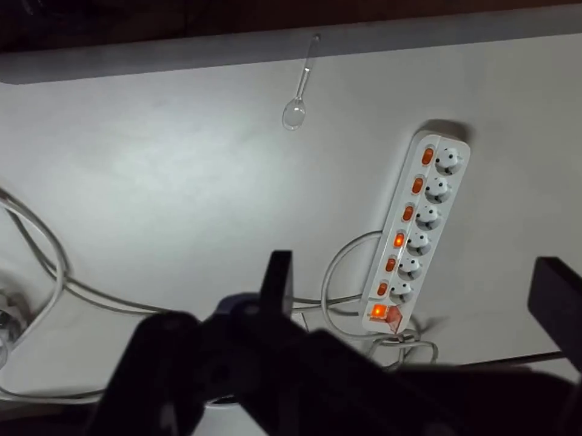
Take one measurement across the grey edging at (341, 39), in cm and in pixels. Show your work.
Real span ≈ 3.4 cm
Edges: (340, 25), (342, 54)
Apparent span = √((342 − 340)² + (54 − 25)²) = 29 px
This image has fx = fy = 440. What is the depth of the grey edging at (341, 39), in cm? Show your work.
Depth = focal length × real span ÷ apparent span = 440 × 3.4 ÷ 29 = 51.6 cm
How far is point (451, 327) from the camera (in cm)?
78.5
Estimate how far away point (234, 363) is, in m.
0.114
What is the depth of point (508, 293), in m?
0.765
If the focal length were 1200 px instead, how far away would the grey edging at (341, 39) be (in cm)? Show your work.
Depth = focal length × real span ÷ apparent span = 1200 × 3.4 ÷ 29 = 140.7 cm
